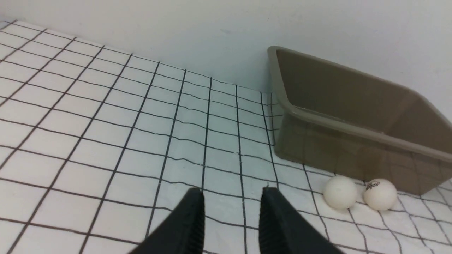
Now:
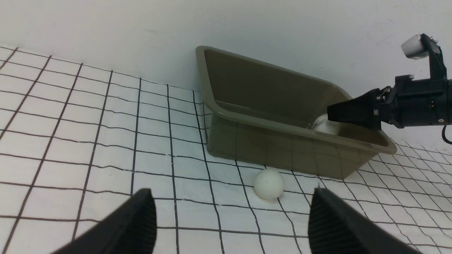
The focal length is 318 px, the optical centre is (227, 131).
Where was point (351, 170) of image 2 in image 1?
[430, 187]
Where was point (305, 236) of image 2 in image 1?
[378, 252]
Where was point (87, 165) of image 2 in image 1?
[163, 156]
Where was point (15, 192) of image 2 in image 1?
[100, 175]
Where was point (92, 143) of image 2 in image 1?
[168, 136]
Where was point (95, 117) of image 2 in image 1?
[170, 112]
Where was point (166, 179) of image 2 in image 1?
[234, 176]
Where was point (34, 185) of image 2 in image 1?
[117, 170]
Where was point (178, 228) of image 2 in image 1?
[246, 227]
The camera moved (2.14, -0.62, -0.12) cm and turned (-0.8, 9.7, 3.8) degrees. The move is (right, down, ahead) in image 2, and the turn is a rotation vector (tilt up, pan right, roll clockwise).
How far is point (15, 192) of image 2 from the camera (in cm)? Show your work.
Match in image 1: (100, 175)
Lens distortion: small
With the camera's turn undone = (100, 175) rotated by (0.8, -9.7, -3.8) degrees = (36, 185)
Shift in x = 36 - 15 = 21 px
Pixels from centre = 36 - 227 = -191 px
Depth = (focal length · move right - pixels from centre · move ahead) / shift = (318 · 2.14 - (-191) · (-0.12)) / 21 = (680.52 - 22.92) / 21 = 657.6 / 21 = 31.3 cm
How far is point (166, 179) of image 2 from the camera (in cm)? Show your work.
Match in image 1: (234, 176)
Lens distortion: small
With the camera's turn undone = (234, 176) rotated by (0.8, -9.7, -3.8) degrees = (183, 173)
Shift in x = 183 - 166 = 17 px
Pixels from centre = 183 - 227 = -44 px
Depth = (focal length · move right - pixels from centre · move ahead) / shift = (318 · 2.14 - (-44) · (-0.12)) / 17 = (680.52 - 5.28) / 17 = 675.24 / 17 = 39.7 cm
